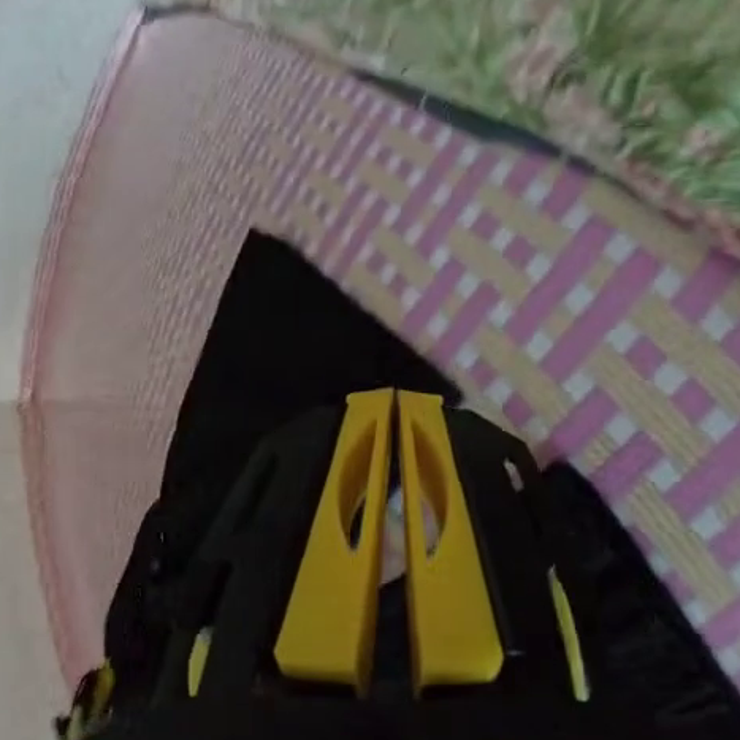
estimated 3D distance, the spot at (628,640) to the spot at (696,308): 124 millimetres
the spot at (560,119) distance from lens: 146 millimetres
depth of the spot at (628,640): 129 millimetres
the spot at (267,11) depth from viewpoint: 336 millimetres
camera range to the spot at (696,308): 129 millimetres
